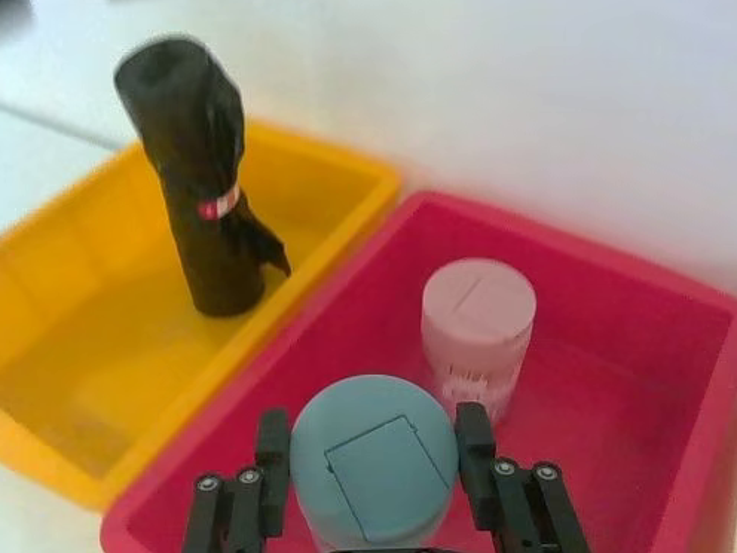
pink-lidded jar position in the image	476,318
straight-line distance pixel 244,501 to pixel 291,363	0.133 m
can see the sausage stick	No
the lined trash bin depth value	Not in the image
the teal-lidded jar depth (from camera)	0.155 m
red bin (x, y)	705,318
